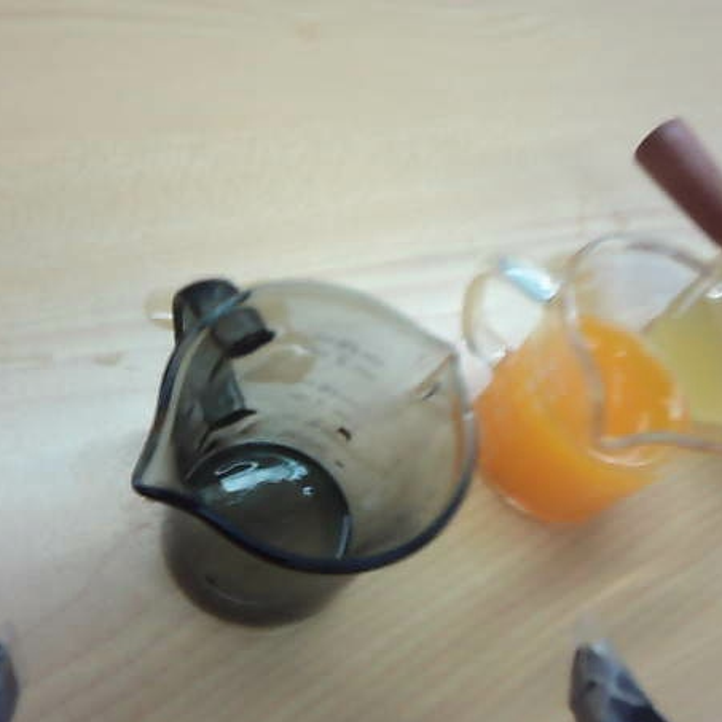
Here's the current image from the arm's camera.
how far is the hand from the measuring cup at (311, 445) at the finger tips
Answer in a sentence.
The Euclidean distance from the gripper fingertips to the measuring cup at (311, 445) is 96 millimetres.
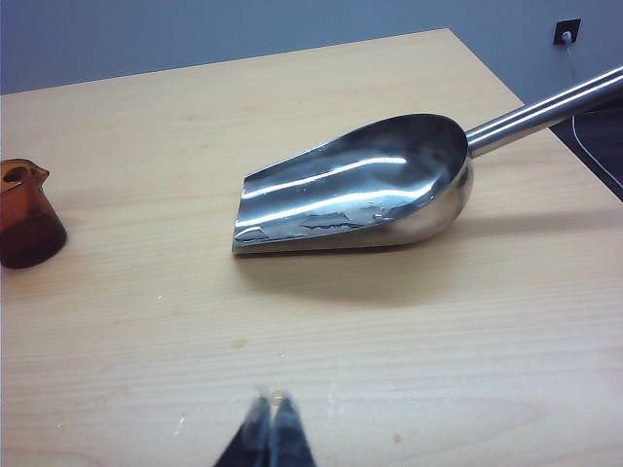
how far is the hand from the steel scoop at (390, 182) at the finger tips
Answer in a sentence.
The Euclidean distance from the gripper fingertips to the steel scoop at (390, 182) is 237 millimetres.
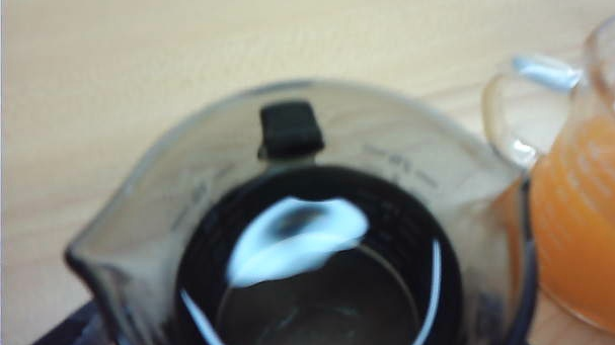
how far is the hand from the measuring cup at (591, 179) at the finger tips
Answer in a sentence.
The Euclidean distance from the gripper fingertips to the measuring cup at (591, 179) is 70 millimetres.
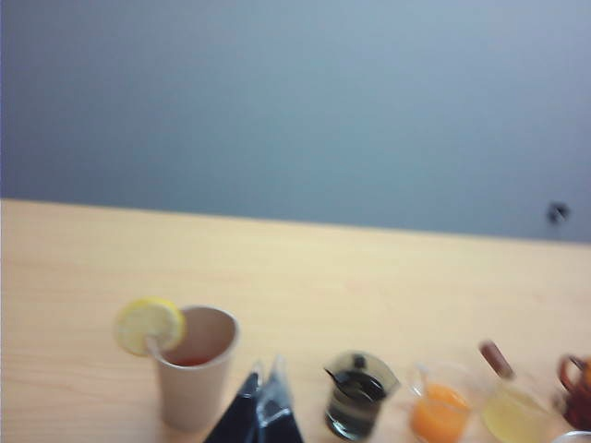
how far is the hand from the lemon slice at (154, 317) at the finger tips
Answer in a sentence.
The Euclidean distance from the gripper fingertips to the lemon slice at (154, 317) is 276 millimetres.
